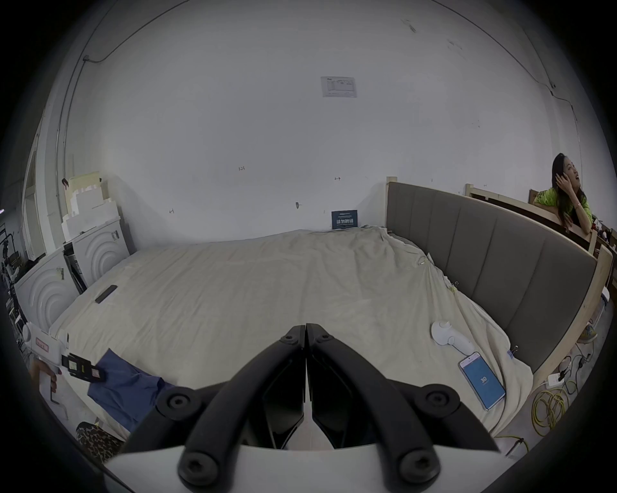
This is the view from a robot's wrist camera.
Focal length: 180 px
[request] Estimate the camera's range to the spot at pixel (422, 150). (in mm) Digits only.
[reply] 1045
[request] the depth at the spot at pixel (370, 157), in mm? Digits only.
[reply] 1075
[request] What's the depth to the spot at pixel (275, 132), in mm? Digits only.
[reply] 997
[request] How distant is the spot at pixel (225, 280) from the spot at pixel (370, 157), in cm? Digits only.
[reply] 111.8
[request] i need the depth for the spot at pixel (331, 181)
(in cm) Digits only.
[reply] 113.5
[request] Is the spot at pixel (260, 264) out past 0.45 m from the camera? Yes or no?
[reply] yes
